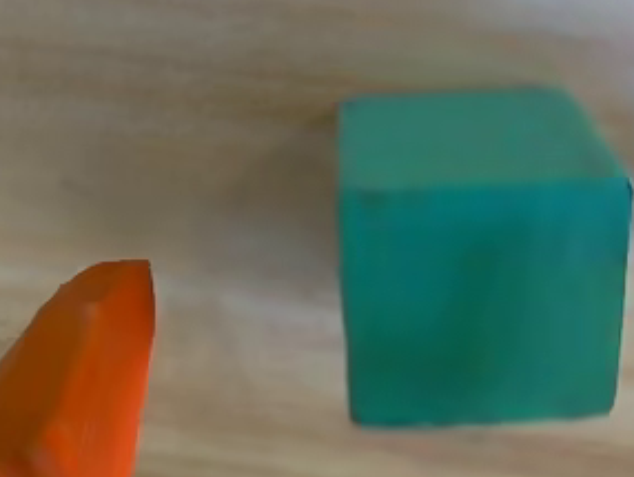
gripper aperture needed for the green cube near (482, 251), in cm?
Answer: 4 centimeters
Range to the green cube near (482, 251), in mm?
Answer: 119 millimeters
